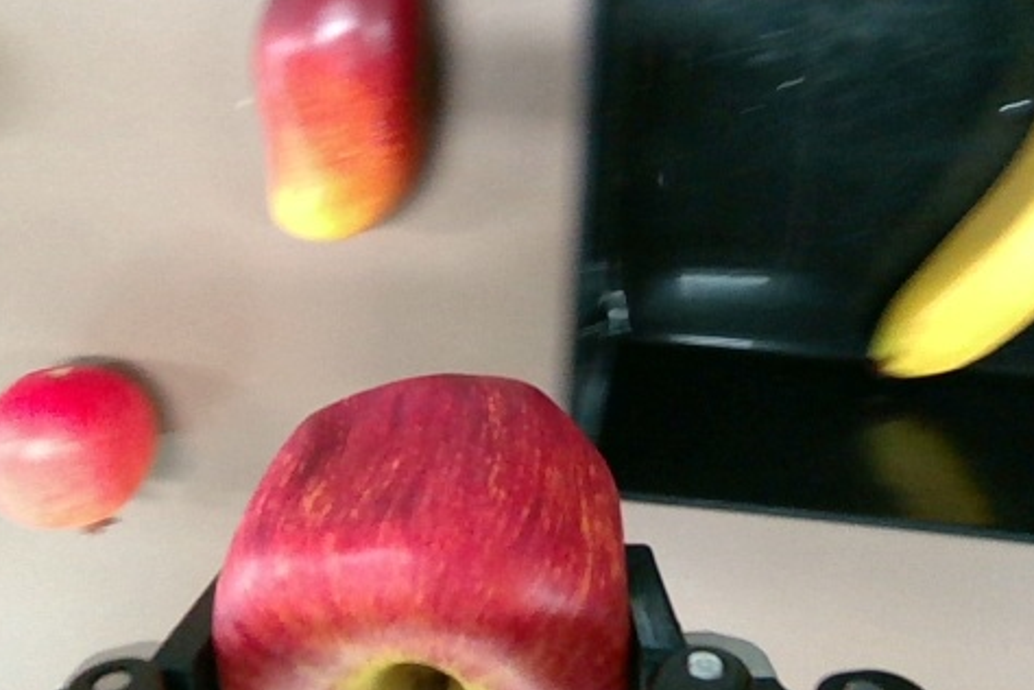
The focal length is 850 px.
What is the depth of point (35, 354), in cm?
43.7
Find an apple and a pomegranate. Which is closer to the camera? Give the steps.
Apple: pixel (419, 570), depth ≈ 11.4 cm
Pomegranate: pixel (64, 444), depth ≈ 38.1 cm
Depths: 11.4 < 38.1
Closer to the camera: apple
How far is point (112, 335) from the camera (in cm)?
42.3
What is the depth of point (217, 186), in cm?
38.0
